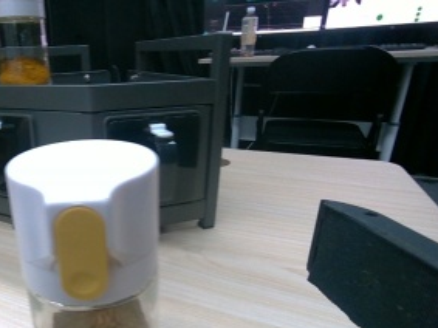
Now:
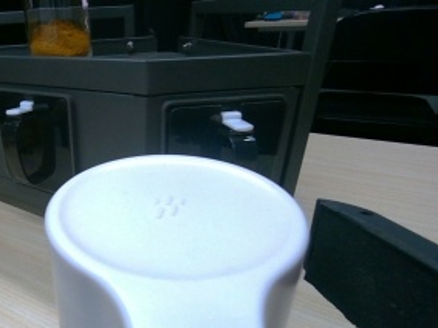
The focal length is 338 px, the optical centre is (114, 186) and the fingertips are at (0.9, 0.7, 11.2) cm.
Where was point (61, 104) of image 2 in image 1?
[24, 122]
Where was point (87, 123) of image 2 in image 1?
[45, 136]
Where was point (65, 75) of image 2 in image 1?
[27, 98]
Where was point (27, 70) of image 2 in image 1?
out of view
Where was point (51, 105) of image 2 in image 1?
[17, 125]
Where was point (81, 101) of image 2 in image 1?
[40, 119]
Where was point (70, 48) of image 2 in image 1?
[32, 79]
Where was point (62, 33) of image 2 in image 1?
[26, 67]
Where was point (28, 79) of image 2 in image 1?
out of view
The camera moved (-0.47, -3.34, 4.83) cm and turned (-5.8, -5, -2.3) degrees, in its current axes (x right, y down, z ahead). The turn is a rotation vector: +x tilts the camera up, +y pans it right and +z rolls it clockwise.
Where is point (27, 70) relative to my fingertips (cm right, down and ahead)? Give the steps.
Match in image 1: out of view, so can't triangulate
Depth ≈ 30.0 cm
Right of the camera = (x − centre x) × depth ÷ focal length = (27 − 114) × 30.0 ÷ 338 = -7.7 cm
Down from the camera = (y − centre y) × depth ÷ focal length = (70 − 186) × 30.0 ÷ 338 = -10.3 cm
From the fingertips = (right, down, depth) − fingertips = (-7.7, -10.3, 30.0) − (0.9, 0.7, 11.2) = (-8.6, -11.0, 18.8) cm
Between the fingers? no
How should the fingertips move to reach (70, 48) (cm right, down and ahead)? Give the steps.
Match in image 1: (32, 79)
Lens distortion: small
Without the rotation = (32, 79) rotated by (5.8, 5, 2.3) degrees = (65, 39)
Parallax in y = 39 − 48 = -9 px, too small to triangulate
Depth ≈ 31.1 cm
Right of the camera = (x − centre x) × depth ÷ focal length = (70 − 114) × 31.1 ÷ 338 = -4.0 cm
Down from the camera = (y − centre y) × depth ÷ focal length = (48 − 186) × 31.1 ÷ 338 = -12.7 cm
From the fingertips = (right, down, depth) − fingertips = (-4.0, -12.7, 31.1) − (0.9, 0.7, 11.2) = (-4.9, -13.4, 19.9) cm
Between the fingers? no
